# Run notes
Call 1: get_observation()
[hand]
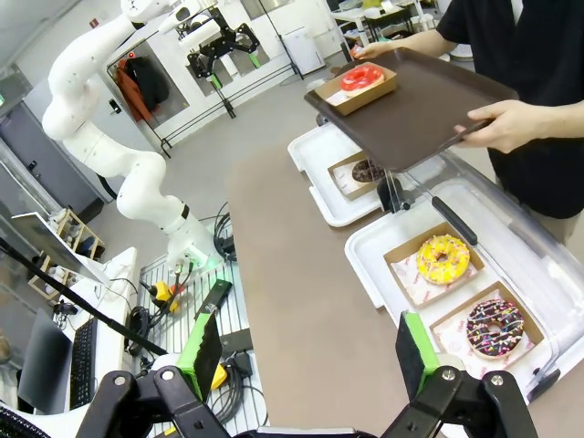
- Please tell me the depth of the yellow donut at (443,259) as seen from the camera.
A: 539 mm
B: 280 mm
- A: 539 mm
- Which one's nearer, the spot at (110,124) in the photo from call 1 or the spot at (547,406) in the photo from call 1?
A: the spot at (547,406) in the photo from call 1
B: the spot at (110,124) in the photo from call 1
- A: the spot at (547,406) in the photo from call 1
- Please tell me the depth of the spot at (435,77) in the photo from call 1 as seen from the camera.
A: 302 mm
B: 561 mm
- B: 561 mm
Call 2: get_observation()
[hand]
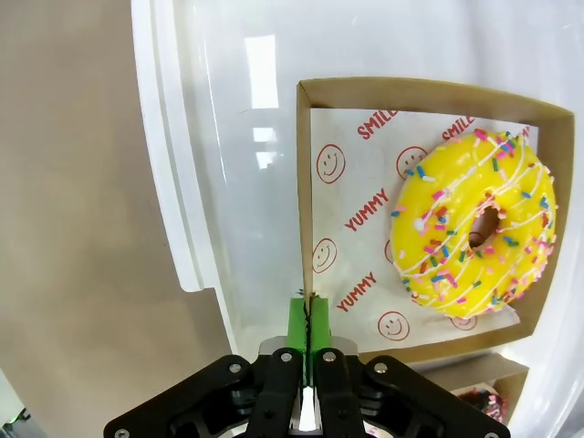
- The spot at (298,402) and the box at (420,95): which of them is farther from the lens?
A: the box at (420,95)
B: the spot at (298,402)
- A: the box at (420,95)
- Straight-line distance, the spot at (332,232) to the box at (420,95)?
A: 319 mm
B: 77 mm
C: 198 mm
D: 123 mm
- B: 77 mm
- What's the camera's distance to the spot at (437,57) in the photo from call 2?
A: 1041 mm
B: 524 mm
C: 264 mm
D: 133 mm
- D: 133 mm
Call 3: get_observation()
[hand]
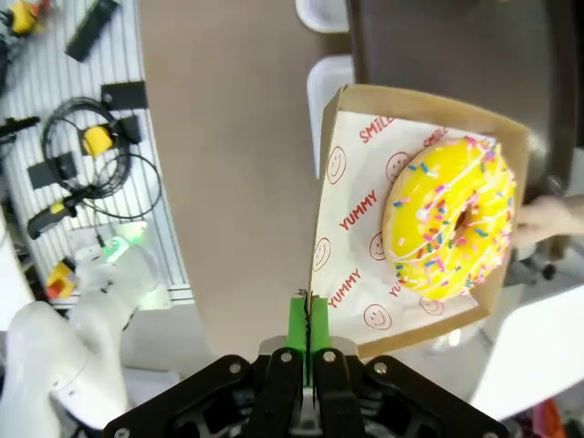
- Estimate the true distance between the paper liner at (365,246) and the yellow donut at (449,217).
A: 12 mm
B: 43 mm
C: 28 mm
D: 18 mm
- B: 43 mm
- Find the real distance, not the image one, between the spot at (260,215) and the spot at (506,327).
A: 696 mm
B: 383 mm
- A: 696 mm
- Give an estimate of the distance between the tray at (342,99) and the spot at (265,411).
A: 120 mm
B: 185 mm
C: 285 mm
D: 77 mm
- A: 120 mm
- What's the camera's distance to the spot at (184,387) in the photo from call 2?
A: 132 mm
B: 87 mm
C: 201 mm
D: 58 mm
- B: 87 mm
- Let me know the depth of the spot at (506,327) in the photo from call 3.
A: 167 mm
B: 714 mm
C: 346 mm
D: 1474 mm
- B: 714 mm
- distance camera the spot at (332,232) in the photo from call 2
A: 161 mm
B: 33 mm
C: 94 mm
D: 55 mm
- A: 161 mm
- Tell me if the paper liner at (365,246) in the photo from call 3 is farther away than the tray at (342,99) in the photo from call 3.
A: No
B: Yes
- B: Yes
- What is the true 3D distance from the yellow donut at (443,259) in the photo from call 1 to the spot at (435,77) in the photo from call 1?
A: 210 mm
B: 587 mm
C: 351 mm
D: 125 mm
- C: 351 mm
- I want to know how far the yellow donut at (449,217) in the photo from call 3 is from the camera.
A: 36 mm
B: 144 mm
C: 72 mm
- B: 144 mm
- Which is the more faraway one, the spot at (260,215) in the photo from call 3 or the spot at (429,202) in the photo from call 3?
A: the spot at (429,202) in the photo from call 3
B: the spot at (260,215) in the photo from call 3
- B: the spot at (260,215) in the photo from call 3
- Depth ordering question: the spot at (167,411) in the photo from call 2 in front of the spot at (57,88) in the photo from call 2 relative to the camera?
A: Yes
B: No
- A: Yes
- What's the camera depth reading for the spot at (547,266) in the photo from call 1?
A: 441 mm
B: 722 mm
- A: 441 mm
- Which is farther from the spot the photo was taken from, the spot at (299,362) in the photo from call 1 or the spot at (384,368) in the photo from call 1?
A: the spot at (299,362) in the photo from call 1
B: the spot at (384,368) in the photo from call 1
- A: the spot at (299,362) in the photo from call 1
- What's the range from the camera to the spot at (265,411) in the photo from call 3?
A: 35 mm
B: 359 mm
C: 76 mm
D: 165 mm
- C: 76 mm
